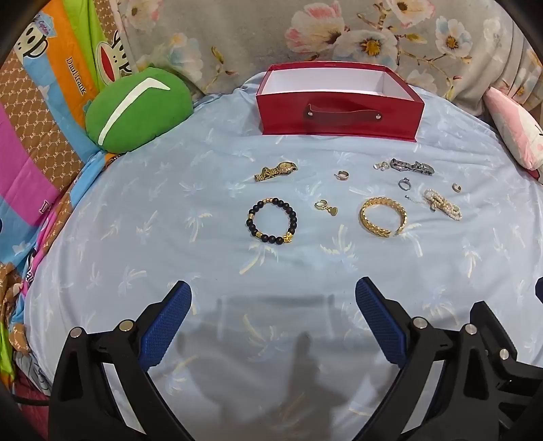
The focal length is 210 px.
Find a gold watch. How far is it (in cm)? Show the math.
Location: (277, 170)
Opposite edges: (254, 175), (296, 165)
Size in the image = sqrt((296 - 254)**2 + (175 - 165)**2) = 43 px
Real size ~ 6.4 cm
Distance from the camera = focal length * real size / size in the image = 210 * 6.4 / 43 = 31.3 cm
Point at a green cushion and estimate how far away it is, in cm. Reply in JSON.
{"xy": [136, 109], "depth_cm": 44.9}
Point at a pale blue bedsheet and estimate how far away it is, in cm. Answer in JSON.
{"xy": [136, 237], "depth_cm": 26.0}
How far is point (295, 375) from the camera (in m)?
0.136
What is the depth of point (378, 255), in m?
0.197
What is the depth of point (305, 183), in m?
0.285
